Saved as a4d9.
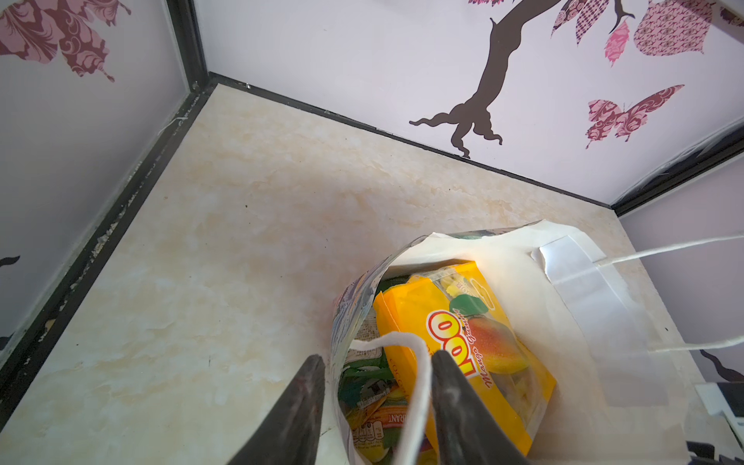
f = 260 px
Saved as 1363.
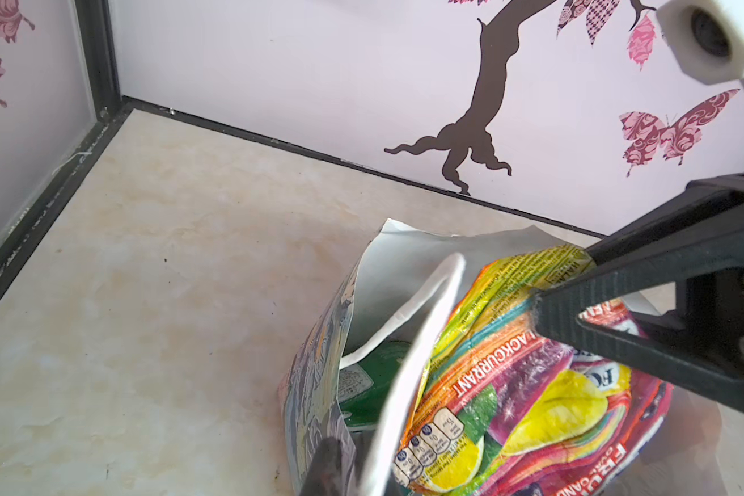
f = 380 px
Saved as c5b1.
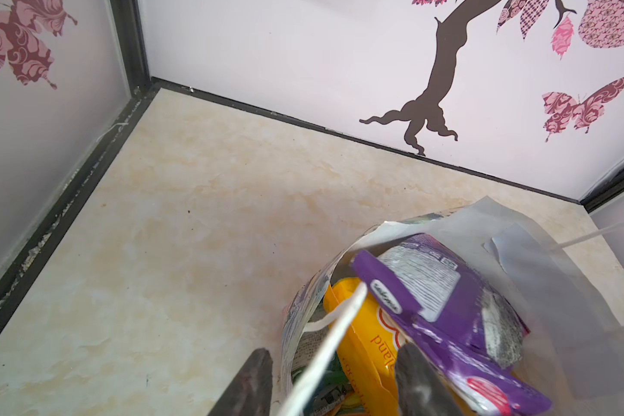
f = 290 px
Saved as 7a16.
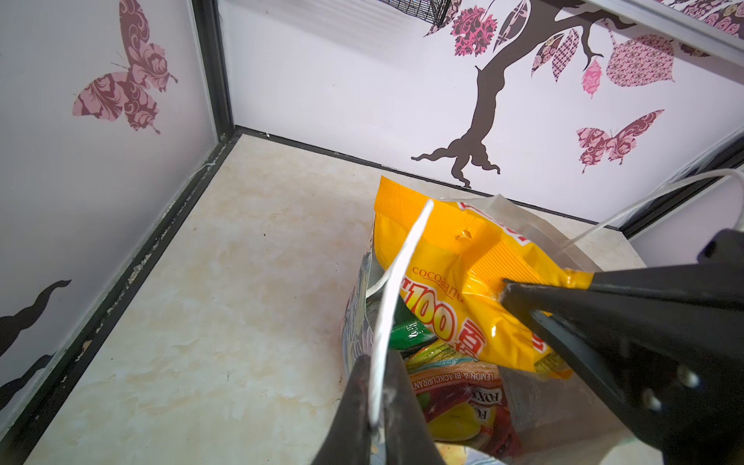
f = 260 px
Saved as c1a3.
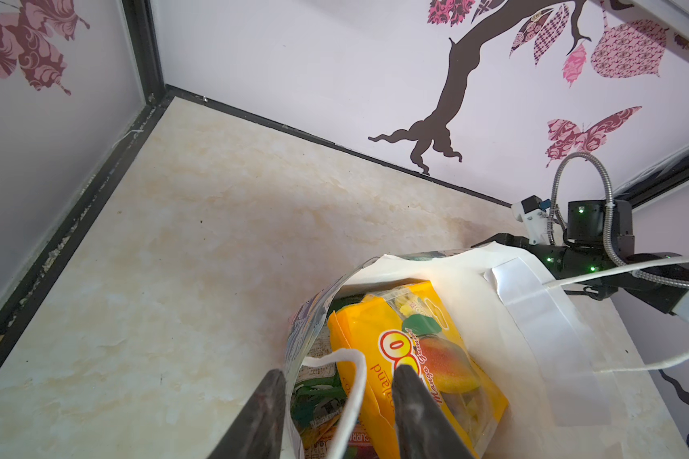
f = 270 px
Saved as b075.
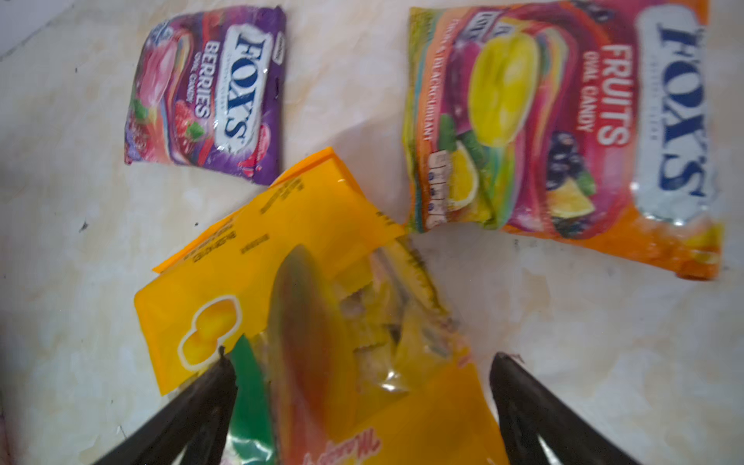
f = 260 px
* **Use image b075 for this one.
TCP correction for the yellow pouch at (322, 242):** Left: 1.7 cm, up: 2.5 cm
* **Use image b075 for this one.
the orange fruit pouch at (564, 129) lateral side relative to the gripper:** Right
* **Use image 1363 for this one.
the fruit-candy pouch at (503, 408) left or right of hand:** Right
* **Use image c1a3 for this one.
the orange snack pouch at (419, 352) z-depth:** 21.4 cm
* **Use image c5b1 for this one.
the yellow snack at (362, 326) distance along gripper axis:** 8.2 cm
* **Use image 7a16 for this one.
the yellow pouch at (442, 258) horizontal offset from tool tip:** Right: 4.3 cm
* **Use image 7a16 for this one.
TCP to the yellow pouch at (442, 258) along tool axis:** 7.2 cm
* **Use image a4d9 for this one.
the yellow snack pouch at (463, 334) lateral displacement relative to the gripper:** Right: 6.9 cm
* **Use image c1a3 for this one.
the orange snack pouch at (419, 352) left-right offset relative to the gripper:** Right: 6.7 cm
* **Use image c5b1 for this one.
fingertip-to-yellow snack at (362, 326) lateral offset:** Right: 2.3 cm
